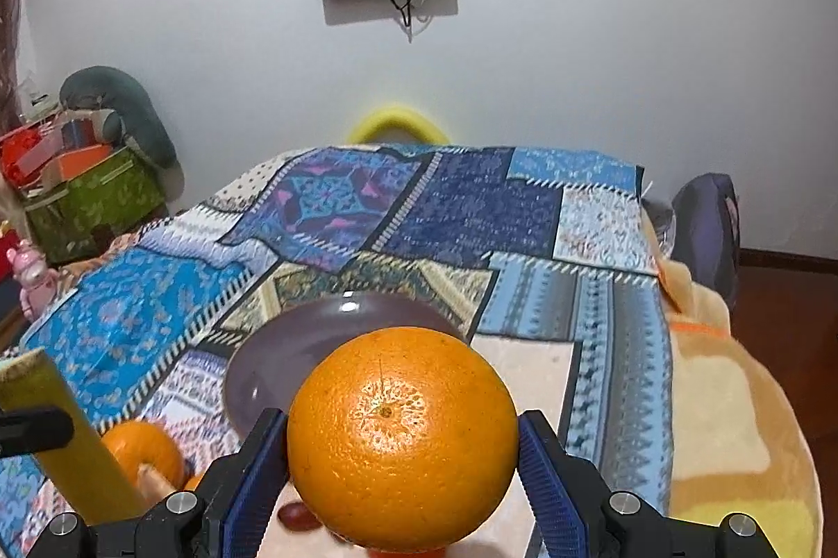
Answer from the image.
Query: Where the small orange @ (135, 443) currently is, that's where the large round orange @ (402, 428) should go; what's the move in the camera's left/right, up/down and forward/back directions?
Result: Left 17.4 cm, then down 6.0 cm, then forward 13.9 cm.
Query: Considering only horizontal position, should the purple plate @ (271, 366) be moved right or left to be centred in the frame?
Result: Right.
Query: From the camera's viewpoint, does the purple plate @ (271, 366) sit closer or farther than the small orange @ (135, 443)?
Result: Farther.
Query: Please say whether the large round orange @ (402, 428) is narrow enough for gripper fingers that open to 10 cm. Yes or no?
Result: Yes.
